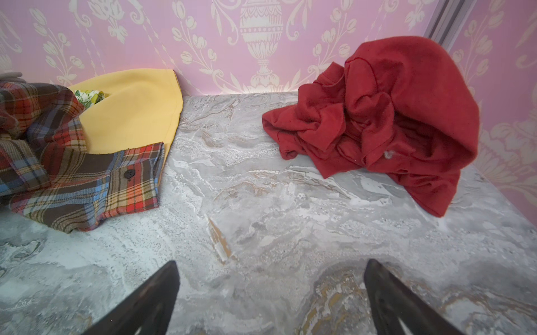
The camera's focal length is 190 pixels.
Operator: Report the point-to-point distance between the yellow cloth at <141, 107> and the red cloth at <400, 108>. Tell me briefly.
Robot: It's about 41.0cm.
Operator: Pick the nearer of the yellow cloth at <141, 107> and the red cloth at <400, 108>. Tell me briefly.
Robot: I'd say the red cloth.
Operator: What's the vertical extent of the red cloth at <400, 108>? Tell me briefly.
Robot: I'd say 12.6cm.
